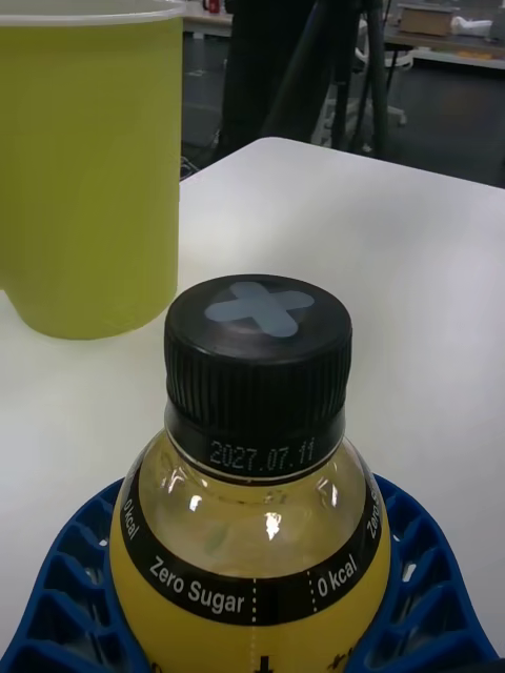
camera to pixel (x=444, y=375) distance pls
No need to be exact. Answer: 35 cm.
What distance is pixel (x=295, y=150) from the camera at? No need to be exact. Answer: 74 cm.
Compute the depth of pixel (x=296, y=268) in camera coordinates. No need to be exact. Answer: 46 cm.
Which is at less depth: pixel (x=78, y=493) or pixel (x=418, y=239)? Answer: Pixel (x=78, y=493).
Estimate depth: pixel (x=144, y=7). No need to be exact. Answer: 32 cm.
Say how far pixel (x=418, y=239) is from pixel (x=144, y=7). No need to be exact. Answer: 38 cm.
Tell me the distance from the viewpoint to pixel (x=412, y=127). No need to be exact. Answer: 318 cm.
